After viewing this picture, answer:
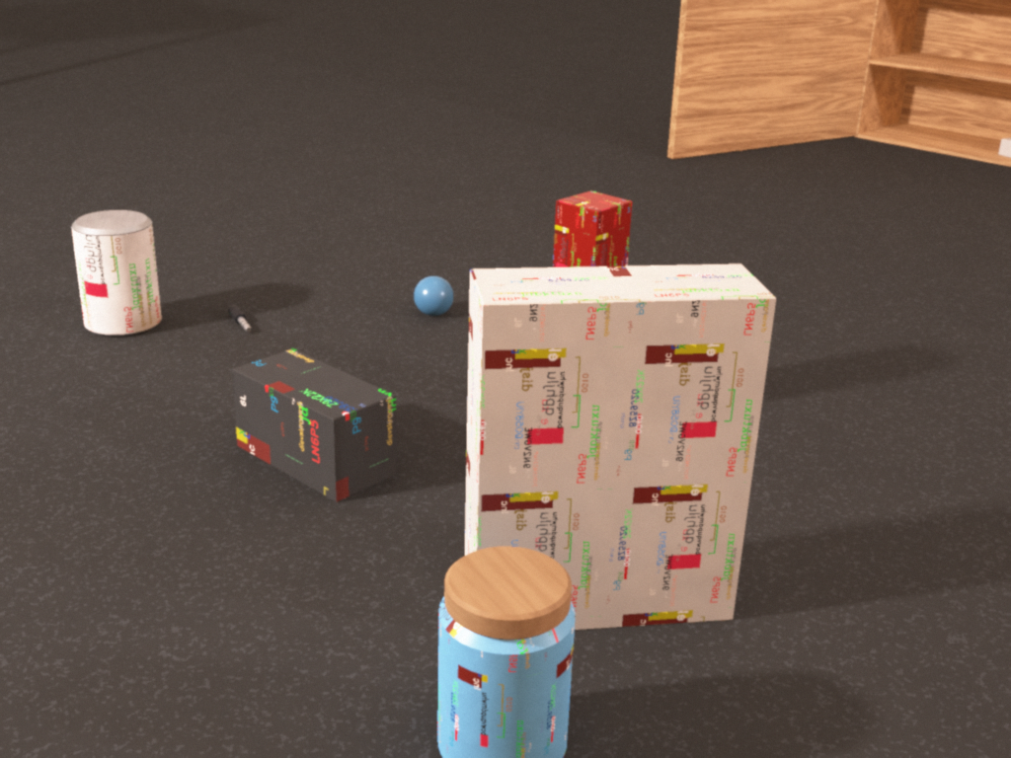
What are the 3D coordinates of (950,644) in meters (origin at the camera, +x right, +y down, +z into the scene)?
(0.279, 0.166, 0.721)

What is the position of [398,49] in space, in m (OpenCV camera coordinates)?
(-0.266, -0.819, 2.858)

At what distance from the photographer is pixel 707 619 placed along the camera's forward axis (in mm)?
733

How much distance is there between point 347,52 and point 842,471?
2.160m

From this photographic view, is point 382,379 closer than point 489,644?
No

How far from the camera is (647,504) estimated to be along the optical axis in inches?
27.19

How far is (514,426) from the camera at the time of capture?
0.655 metres

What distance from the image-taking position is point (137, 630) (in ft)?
2.326

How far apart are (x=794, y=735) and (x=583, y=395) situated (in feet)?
0.731

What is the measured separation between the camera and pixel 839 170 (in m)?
1.850

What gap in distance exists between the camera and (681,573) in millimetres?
716

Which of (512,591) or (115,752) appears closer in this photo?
(512,591)

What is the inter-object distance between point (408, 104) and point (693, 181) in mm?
714

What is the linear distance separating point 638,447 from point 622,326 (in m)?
0.078

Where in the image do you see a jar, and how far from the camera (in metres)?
(505, 655), 0.556 metres

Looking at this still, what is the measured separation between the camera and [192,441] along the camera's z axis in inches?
36.86

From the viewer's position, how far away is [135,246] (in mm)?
1101

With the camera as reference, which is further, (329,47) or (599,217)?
(329,47)
